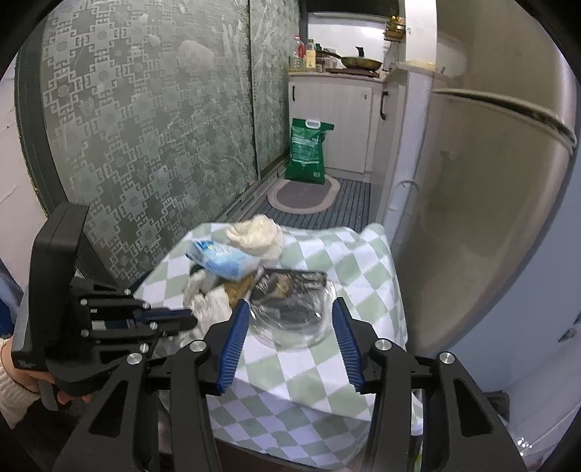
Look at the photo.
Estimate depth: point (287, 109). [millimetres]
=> I'd say 1388 mm.
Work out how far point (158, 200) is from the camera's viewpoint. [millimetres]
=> Its depth is about 573 mm.
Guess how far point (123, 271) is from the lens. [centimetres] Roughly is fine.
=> Its depth is about 49 cm.
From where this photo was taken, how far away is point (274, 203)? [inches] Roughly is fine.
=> Looks like 49 in.
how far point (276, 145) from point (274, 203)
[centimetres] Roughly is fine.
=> That's roughly 45 cm.
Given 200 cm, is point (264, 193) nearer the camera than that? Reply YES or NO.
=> YES.
